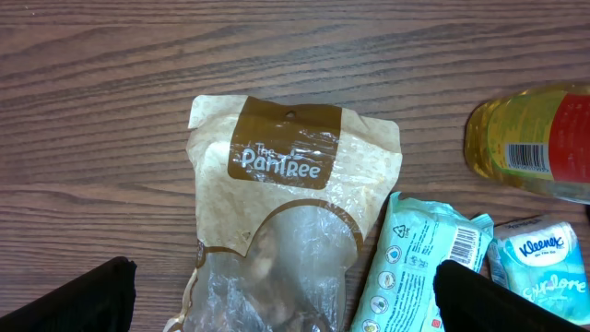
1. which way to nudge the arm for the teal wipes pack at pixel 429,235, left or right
right
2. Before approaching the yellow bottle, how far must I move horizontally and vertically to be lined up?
right by 130 mm; up by 17 mm
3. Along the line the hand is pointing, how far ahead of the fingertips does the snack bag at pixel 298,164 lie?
111 mm
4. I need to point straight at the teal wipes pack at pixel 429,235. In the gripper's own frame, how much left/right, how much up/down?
right by 97 mm; down by 63 mm
